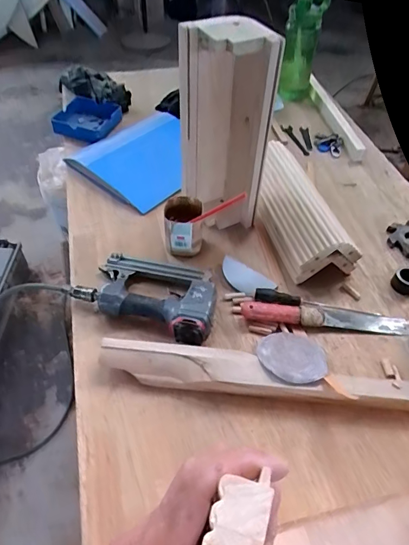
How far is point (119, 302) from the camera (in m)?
0.682
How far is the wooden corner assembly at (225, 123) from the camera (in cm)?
77.3
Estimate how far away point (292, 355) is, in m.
0.641
